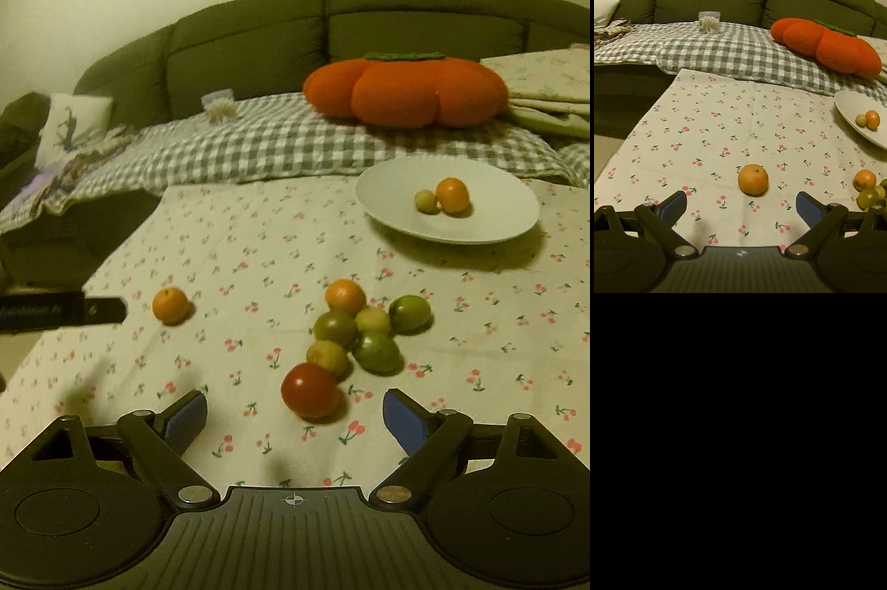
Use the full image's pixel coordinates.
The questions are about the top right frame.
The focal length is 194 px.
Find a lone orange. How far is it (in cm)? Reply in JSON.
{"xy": [752, 179], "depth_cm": 21.2}
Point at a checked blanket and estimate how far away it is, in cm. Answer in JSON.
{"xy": [718, 46], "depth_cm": 43.0}
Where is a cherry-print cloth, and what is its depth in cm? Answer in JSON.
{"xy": [718, 129], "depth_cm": 29.9}
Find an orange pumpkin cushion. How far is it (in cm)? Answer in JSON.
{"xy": [826, 42], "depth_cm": 39.2}
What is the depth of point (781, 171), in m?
0.26
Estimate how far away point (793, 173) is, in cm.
25.6
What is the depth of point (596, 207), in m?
0.17
